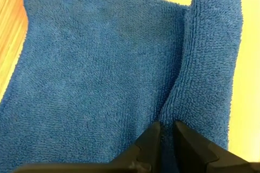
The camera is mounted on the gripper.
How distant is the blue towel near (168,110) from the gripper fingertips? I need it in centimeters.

Around 1.4 cm, I'd say.

